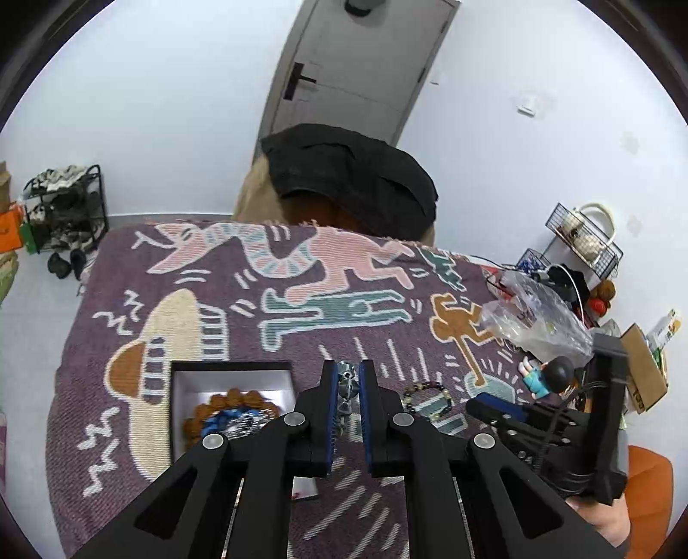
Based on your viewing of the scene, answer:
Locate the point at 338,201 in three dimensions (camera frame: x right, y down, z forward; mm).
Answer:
(-19, -230, 596)

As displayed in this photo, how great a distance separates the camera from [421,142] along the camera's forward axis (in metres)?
1.346

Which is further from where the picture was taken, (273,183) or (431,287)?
(273,183)

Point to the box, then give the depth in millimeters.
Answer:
(185, 379), 185 millimeters

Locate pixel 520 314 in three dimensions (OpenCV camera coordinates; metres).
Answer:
(0.346, 0.030, 0.445)

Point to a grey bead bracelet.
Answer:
(345, 389)

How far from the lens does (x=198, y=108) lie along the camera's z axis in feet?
3.253

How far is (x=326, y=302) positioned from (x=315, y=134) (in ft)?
1.472

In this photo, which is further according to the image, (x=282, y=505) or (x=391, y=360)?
(x=391, y=360)

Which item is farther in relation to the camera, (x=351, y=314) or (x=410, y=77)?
(x=410, y=77)

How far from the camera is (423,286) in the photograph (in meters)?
0.473

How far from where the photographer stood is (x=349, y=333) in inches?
13.27

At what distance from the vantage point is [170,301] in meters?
0.272

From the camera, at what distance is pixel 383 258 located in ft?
1.588

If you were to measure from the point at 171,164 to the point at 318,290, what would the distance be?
148.9 cm

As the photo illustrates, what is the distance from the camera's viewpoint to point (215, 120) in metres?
1.089

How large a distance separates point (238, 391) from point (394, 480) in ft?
0.571

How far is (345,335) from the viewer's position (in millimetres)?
332

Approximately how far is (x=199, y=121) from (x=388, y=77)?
3.744 ft
